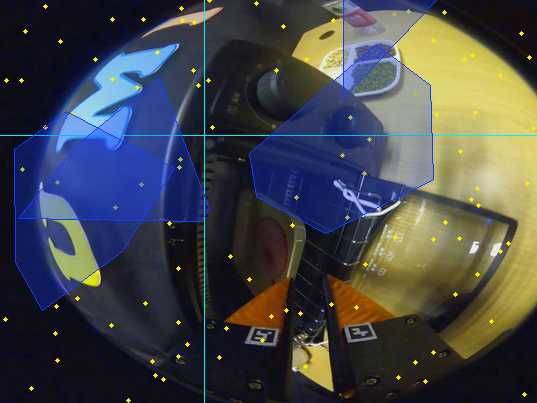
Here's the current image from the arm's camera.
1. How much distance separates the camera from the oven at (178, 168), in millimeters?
80 mm
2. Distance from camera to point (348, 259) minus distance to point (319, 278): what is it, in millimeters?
-22 mm
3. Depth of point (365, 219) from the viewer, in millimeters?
126 mm
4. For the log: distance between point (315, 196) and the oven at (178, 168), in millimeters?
125 mm
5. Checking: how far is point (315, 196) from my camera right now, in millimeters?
166 mm
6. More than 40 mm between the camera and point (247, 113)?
yes
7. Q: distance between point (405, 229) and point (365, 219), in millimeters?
69 mm
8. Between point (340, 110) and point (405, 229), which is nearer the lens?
point (340, 110)
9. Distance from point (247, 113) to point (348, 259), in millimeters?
148 mm
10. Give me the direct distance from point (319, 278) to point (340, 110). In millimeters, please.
172 mm
